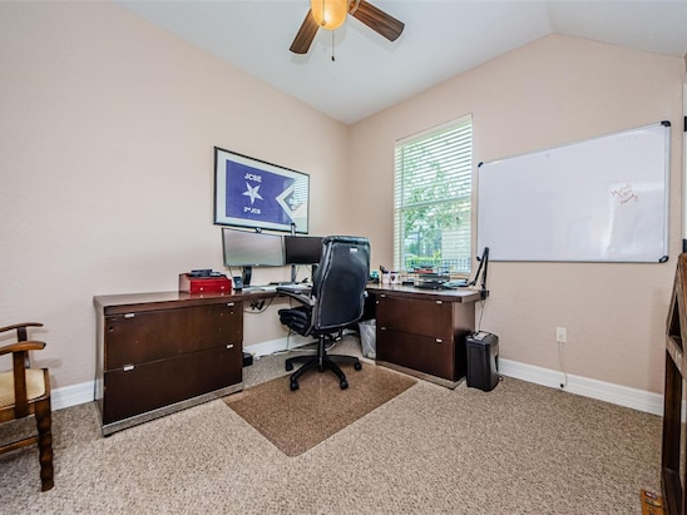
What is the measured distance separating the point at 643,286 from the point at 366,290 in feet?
6.54

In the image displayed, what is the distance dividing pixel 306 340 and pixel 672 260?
10.5 feet

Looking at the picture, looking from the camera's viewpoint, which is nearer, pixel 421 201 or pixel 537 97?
pixel 537 97

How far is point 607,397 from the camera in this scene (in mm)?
1898

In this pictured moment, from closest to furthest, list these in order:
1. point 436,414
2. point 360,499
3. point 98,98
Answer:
point 360,499 → point 436,414 → point 98,98

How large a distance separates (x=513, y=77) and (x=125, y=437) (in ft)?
12.3

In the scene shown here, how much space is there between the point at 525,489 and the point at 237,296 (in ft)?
6.48

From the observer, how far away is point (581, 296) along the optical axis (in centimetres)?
204

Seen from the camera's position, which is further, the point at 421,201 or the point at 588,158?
the point at 421,201

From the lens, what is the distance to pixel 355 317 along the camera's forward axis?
2.40 meters

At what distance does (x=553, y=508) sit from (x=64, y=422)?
262 centimetres

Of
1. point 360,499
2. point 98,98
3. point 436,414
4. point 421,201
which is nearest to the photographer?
point 360,499

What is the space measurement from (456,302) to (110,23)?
326 cm

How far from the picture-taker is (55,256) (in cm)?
205

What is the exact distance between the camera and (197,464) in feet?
4.88

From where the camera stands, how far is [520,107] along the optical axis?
7.80ft

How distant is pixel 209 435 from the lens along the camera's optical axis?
5.61 feet

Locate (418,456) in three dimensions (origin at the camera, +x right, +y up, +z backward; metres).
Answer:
(0.39, -1.02, -1.46)

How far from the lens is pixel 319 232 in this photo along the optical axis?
3639mm

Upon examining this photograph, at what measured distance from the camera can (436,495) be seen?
48.2 inches

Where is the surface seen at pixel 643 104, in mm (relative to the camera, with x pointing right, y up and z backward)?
(2013, 1021, -1794)

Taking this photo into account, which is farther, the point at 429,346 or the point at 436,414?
the point at 429,346

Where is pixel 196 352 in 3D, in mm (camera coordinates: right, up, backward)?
(-963, -635, -2027)
